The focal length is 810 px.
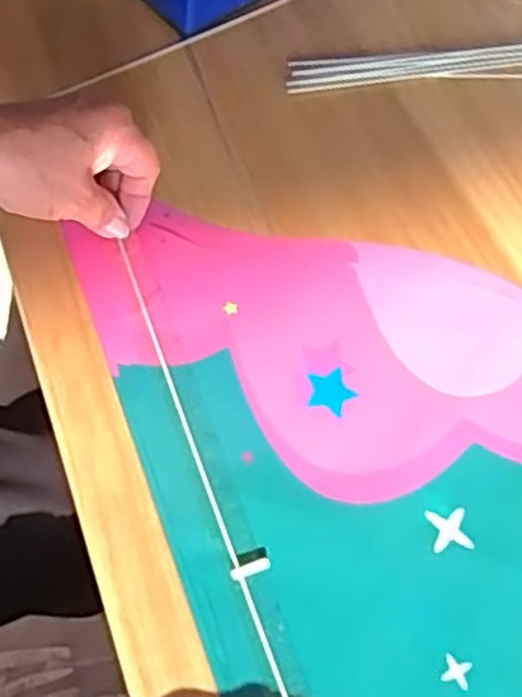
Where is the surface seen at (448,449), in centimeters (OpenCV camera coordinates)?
(9.2, 4.8, 41.6)

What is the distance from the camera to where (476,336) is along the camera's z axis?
1.441 feet

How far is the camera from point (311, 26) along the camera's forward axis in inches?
21.65

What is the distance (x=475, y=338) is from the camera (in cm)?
43.9

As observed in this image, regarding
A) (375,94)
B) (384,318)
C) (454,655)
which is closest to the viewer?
(454,655)

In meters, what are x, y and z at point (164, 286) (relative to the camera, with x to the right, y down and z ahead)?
(-0.053, -0.035, 0.437)

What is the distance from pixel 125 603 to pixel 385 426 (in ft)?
0.494

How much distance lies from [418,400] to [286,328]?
7.6 centimetres

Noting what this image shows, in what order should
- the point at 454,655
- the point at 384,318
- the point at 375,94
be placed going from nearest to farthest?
1. the point at 454,655
2. the point at 384,318
3. the point at 375,94

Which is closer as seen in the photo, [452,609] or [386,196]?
[452,609]

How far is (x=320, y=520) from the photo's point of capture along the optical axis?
1.286 feet

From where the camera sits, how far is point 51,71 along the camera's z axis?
0.497m

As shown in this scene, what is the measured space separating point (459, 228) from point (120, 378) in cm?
21.4

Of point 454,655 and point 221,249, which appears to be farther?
point 221,249

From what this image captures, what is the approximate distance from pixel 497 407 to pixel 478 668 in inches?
4.83

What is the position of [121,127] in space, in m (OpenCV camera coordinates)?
(-0.069, -0.109, 0.383)

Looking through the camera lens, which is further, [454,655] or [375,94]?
[375,94]

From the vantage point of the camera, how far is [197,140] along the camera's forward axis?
0.483 meters

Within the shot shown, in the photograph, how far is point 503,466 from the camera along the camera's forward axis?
0.417m

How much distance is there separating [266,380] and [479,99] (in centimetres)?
24.8

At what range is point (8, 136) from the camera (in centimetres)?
35.1

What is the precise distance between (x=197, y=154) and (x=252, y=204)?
0.158ft

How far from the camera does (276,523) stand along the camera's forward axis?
0.387 m
